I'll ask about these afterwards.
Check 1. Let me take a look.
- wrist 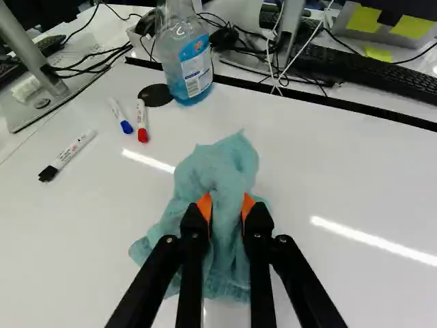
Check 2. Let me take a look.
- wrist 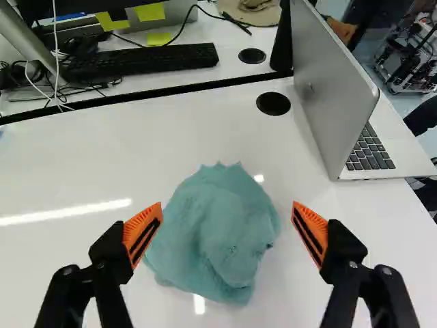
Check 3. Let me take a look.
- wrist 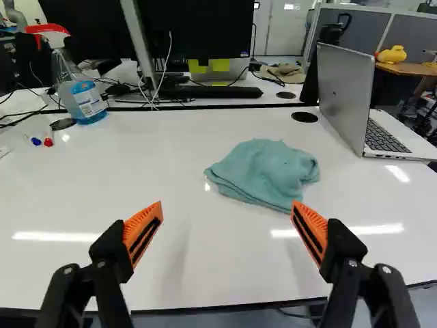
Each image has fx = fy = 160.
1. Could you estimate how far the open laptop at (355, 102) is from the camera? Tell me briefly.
35.0 centimetres or so.
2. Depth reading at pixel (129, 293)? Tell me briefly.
Approximately 18.6 centimetres.
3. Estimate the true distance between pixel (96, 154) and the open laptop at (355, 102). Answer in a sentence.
The distance is about 61.6 centimetres.
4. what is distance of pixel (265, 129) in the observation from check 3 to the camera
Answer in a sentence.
The depth is 49.5 centimetres.
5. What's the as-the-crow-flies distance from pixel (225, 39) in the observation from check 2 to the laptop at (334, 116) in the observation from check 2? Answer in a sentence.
The distance is about 52.9 centimetres.
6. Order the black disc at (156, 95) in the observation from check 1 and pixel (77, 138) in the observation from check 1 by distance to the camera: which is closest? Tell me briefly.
Looks like pixel (77, 138) in the observation from check 1.
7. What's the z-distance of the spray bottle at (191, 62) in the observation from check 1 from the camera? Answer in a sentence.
The camera is 30.8 centimetres from the spray bottle at (191, 62) in the observation from check 1.
